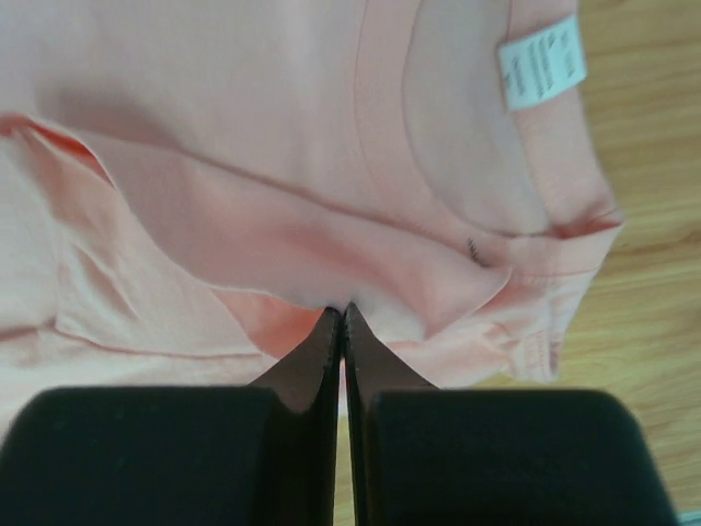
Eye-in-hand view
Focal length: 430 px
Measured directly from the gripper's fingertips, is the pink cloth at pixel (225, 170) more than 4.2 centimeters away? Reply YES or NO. YES
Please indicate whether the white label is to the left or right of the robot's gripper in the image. right
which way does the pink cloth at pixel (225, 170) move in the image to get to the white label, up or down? up
